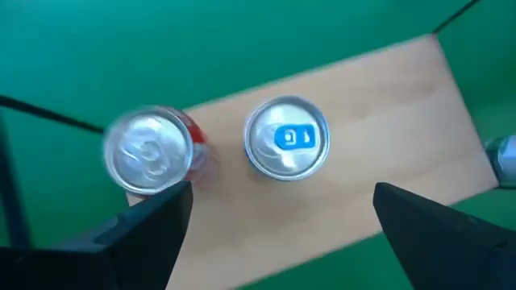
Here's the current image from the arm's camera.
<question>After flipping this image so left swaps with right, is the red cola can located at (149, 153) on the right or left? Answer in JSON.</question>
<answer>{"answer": "right"}</answer>
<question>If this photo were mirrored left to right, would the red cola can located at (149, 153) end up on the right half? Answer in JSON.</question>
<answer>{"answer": "yes"}</answer>
